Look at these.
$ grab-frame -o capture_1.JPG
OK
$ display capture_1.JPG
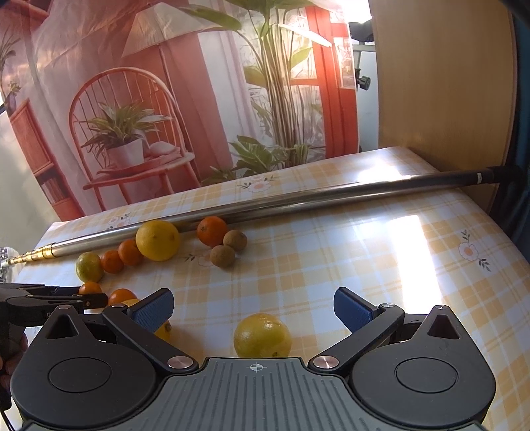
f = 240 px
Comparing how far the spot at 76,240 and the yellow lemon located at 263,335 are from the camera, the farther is the spot at 76,240.
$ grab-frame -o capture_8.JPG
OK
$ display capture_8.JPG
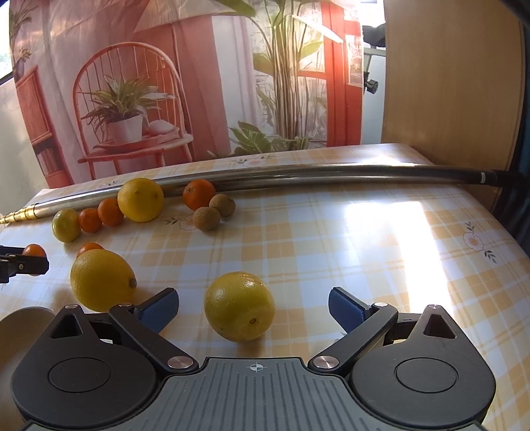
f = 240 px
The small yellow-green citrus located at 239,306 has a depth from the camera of 14.1 centimetres.
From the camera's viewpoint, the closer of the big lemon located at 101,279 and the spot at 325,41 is the big lemon located at 101,279.
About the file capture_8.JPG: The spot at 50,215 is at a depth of 34.3 centimetres.
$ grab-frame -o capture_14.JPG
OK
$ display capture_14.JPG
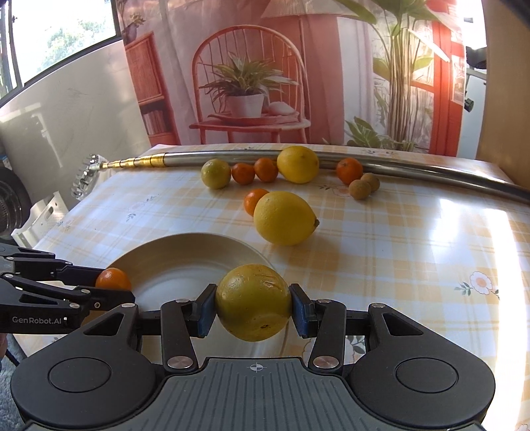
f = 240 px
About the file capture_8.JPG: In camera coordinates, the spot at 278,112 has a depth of 62.3 centimetres.
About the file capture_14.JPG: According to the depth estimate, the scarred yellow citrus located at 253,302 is 11.6 centimetres from the camera.
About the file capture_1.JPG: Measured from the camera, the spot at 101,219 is 46.4 centimetres away.
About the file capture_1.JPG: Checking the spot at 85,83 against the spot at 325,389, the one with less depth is the spot at 325,389.
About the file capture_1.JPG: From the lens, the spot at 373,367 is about 5.1 centimetres away.
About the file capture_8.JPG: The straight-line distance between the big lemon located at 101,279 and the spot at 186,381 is 15.2 centimetres.
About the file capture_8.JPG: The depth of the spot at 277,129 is 65.6 centimetres.
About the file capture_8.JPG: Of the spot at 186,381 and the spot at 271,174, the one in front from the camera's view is the spot at 186,381.
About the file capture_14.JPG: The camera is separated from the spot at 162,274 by 24.4 centimetres.
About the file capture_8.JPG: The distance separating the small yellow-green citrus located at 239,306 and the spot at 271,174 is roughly 20.1 centimetres.
